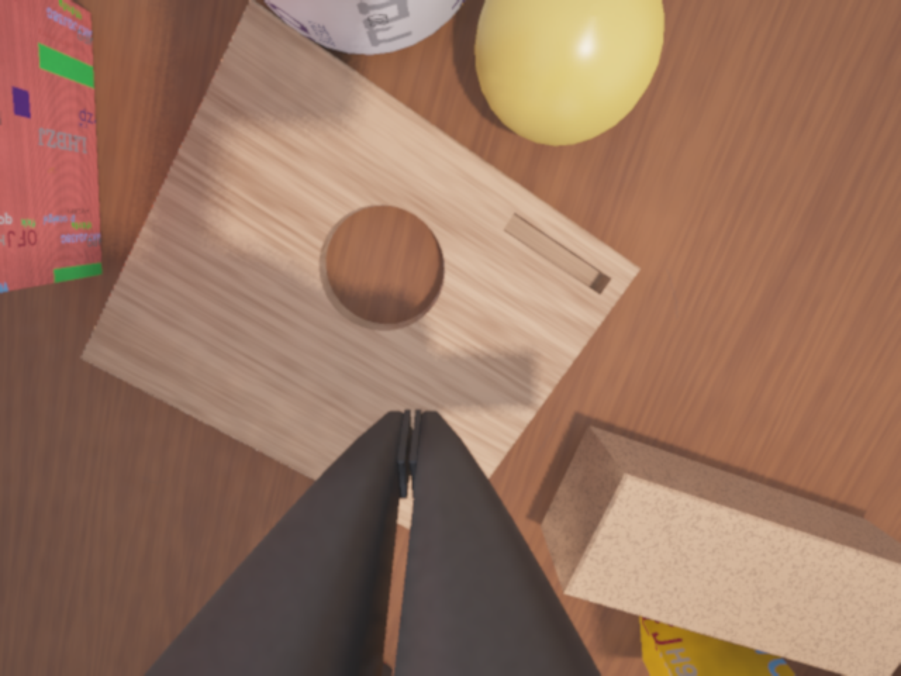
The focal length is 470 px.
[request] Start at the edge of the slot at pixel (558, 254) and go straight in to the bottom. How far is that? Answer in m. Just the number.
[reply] 0.007
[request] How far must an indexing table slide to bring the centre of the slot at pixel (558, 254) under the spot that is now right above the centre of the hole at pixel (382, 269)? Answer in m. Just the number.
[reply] 0.051
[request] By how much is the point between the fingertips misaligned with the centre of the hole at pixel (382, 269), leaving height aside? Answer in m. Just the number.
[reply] 0.035
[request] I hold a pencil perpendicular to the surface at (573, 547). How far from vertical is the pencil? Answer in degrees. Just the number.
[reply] 90
